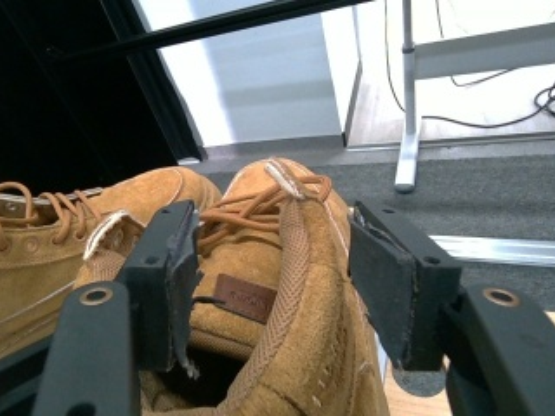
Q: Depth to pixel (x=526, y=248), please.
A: Somewhere near 117.2 centimetres.
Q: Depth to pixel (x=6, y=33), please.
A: Somewhere near 106.9 centimetres.
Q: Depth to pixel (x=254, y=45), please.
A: Somewhere near 153.1 centimetres.
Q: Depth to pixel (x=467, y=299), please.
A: Somewhere near 6.9 centimetres.
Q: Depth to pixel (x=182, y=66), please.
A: Somewhere near 167.8 centimetres.
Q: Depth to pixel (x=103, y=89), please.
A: Somewhere near 122.5 centimetres.
